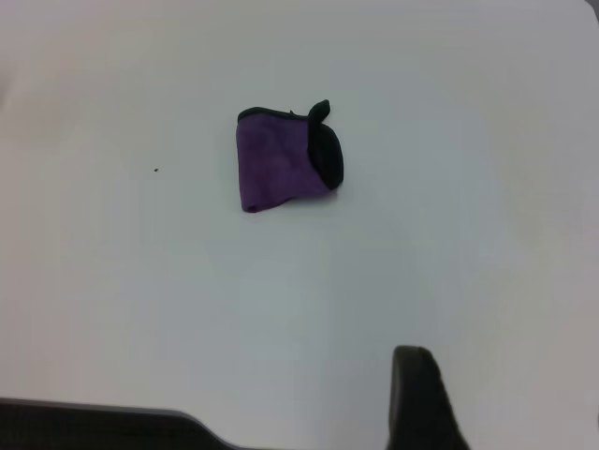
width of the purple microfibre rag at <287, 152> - 4 inches.
